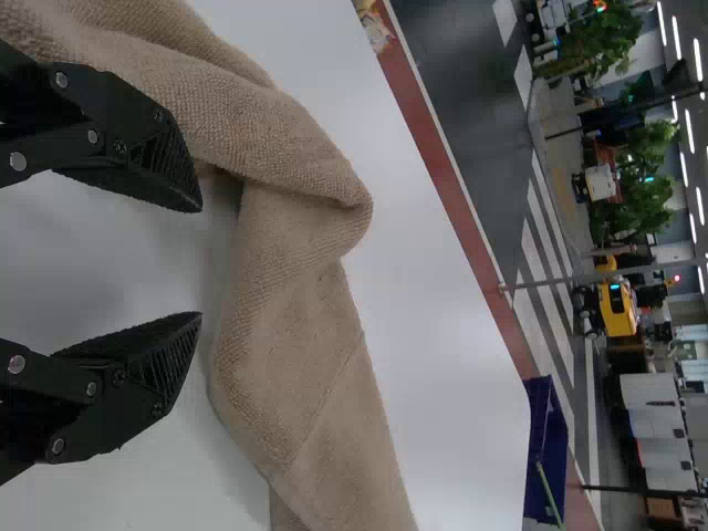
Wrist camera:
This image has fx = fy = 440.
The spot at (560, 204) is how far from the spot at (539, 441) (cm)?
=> 580.5 centimetres
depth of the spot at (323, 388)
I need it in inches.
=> 10.7 inches
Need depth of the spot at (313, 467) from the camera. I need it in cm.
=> 25.4 centimetres
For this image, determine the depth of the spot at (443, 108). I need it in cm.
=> 318.5 centimetres
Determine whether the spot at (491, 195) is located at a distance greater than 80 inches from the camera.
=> Yes
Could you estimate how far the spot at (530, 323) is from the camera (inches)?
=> 166.1 inches
